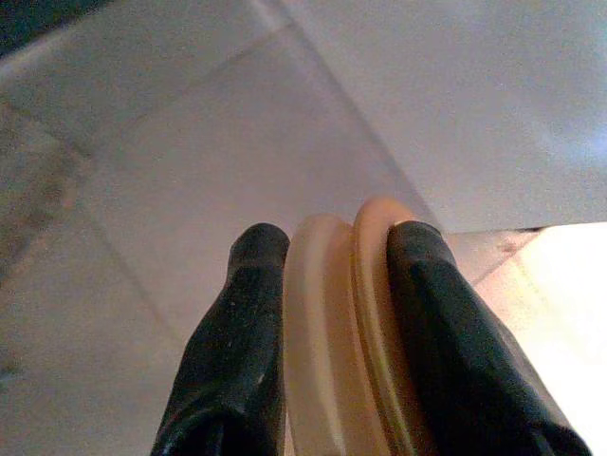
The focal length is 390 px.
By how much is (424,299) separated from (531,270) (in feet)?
2.610

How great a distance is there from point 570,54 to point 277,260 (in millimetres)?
332

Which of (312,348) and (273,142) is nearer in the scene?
(312,348)

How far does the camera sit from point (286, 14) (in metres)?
0.693

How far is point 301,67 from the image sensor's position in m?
0.691

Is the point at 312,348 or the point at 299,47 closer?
the point at 312,348

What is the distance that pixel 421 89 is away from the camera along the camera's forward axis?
48.9 centimetres

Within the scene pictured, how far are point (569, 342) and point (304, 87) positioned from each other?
2.305 ft

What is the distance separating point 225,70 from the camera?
0.686 m

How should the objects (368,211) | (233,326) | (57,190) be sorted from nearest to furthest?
(233,326) < (368,211) < (57,190)

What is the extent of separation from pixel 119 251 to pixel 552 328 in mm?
822

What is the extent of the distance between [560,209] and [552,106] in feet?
0.413

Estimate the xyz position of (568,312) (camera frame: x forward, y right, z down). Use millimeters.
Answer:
(744, 509, 165)

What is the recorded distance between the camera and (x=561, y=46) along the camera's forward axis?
29.6cm

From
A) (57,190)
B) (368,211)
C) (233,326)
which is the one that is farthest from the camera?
(57,190)

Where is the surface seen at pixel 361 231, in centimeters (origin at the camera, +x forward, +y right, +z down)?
(8.4, 1.2, 0.1)

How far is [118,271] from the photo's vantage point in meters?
0.668

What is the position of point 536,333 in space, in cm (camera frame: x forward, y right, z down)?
(73.2, 43.9, 20.5)

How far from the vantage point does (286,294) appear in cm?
7.1

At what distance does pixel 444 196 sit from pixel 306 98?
29.6cm

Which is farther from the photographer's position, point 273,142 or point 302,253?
point 273,142

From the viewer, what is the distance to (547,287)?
0.742 m

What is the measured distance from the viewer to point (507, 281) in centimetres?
73.2
